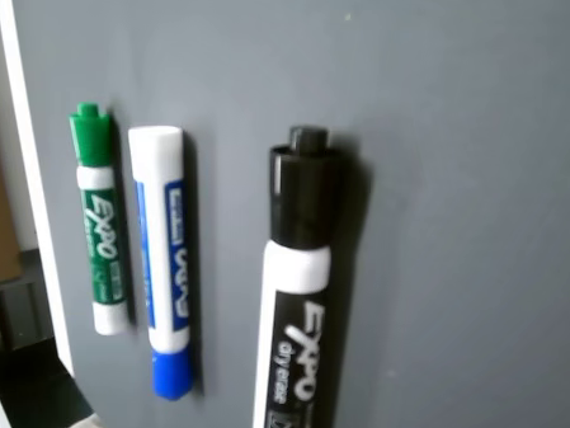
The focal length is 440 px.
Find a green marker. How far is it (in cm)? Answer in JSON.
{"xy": [89, 127], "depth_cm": 19.4}
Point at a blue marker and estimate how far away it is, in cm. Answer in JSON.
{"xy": [156, 146], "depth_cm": 15.0}
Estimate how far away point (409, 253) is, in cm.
9.6
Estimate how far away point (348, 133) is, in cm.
10.1
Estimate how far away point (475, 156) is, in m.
0.08
